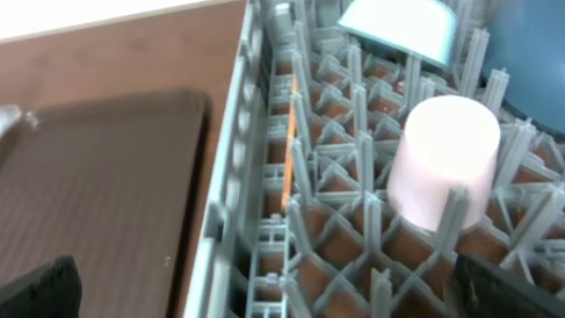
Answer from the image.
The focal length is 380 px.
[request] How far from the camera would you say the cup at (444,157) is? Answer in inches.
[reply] 9.3 inches
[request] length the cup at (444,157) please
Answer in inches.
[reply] 4.0 inches
